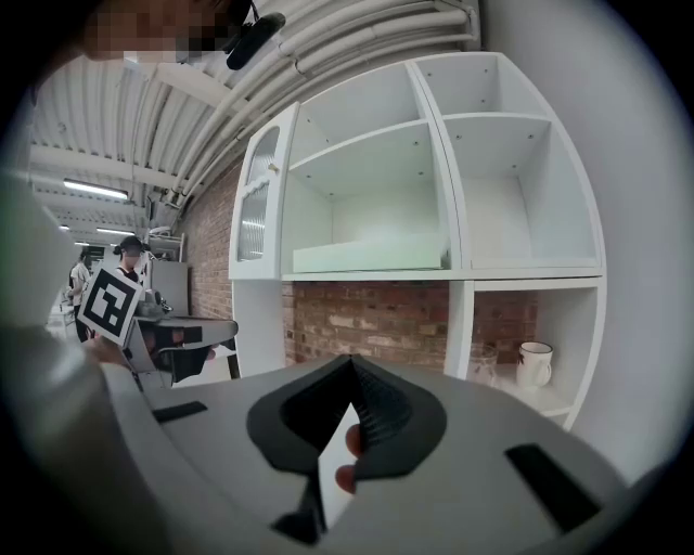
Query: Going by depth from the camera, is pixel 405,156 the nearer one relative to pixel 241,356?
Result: yes
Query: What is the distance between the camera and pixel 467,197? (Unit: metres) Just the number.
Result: 0.42
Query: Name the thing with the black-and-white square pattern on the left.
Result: A printed square marker
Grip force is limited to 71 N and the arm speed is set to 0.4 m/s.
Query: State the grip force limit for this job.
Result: The grip force limit is 71 N.
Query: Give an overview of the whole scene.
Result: A grey gripper with black jaws is in the foreground, with a thin white piece and fingertips visible between the jaws. Beyond it stands a white cabinet with open compartments and an open glass-panelled door, in front of a brick wall. To the left, the room stretches back under a white ceiling with pipes and strip lights, and people are standing in the distance.
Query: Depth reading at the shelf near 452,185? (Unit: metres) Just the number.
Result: 0.23
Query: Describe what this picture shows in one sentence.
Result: A wide-angle view past a gripper shows an open white cabinet against a brick wall, with people in the background.
